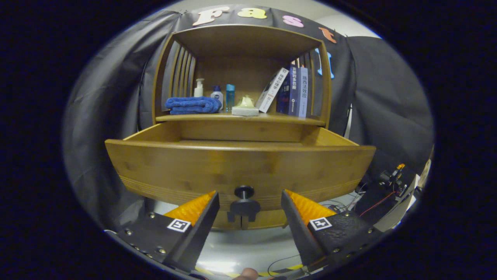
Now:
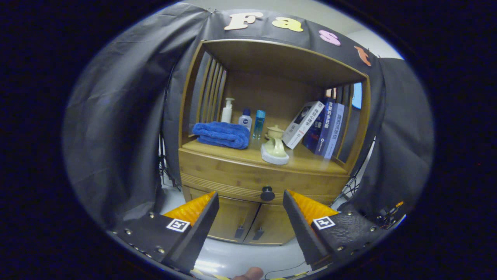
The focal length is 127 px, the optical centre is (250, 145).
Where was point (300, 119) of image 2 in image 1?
[268, 86]
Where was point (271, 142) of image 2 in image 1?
[240, 101]
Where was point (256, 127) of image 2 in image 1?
[228, 100]
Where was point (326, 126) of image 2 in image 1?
[294, 87]
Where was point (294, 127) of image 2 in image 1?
[264, 94]
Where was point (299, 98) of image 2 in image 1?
[265, 72]
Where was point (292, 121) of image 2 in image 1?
[263, 91]
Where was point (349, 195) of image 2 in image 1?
hidden
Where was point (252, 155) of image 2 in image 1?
[223, 115]
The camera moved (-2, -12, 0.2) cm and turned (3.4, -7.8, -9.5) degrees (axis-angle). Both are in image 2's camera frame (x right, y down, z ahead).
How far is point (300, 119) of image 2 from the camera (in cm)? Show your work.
Same point in image 1: (268, 86)
Lens distortion: too large to triangulate
Estimated depth ~ 51.7 cm
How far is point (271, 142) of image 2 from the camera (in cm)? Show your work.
Same point in image 1: (240, 101)
Lens distortion: too large to triangulate
Estimated depth ~ 38.2 cm
